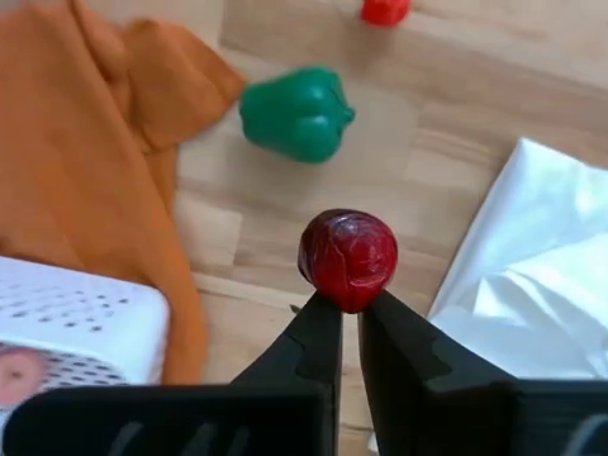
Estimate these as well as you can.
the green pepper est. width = 54 mm
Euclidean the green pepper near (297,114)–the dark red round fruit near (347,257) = 120 mm
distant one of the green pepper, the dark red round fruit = the green pepper
